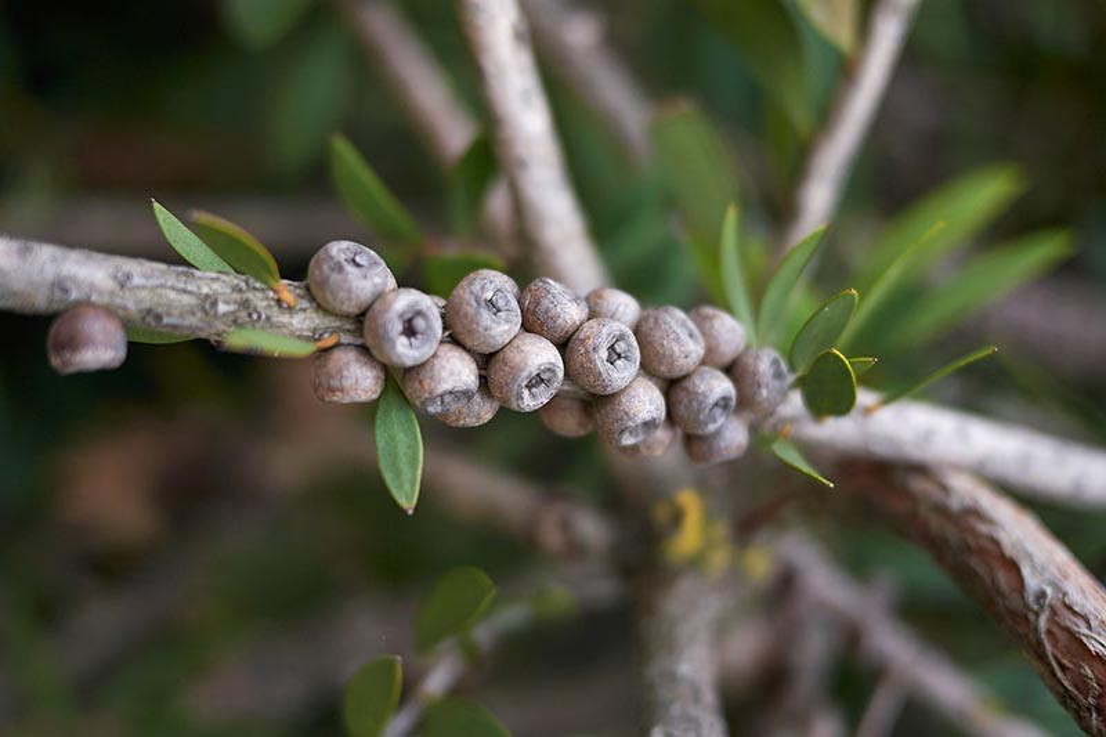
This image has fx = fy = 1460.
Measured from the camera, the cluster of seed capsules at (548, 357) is 4.1 in away.
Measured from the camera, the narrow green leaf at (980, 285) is 6.2 in away.
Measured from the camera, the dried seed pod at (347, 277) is 4.0 in away.
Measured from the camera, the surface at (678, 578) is 6.0 in away.
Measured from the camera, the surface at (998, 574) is 4.8 in away.
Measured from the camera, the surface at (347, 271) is 4.0 in away.
